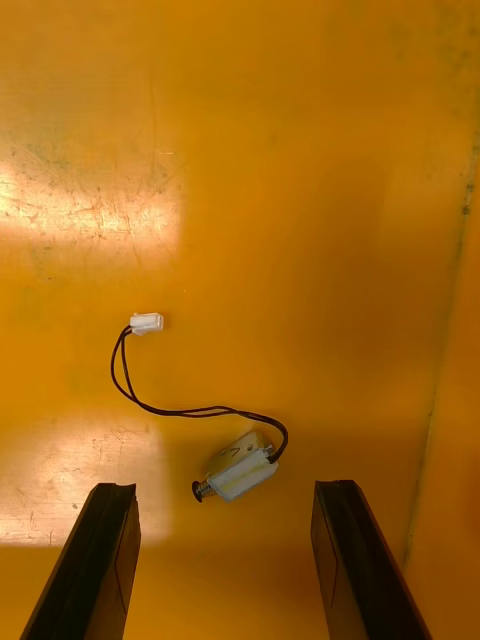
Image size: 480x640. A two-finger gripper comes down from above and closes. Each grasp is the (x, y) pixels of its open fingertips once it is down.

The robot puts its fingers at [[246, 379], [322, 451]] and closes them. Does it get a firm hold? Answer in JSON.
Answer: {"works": false, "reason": "slips"}

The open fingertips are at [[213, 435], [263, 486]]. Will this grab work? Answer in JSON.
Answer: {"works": true}

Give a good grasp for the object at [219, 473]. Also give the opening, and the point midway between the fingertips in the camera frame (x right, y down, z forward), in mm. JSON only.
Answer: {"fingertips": [[199, 425], [279, 490]], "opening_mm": 35, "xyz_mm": [3, 48, 127]}

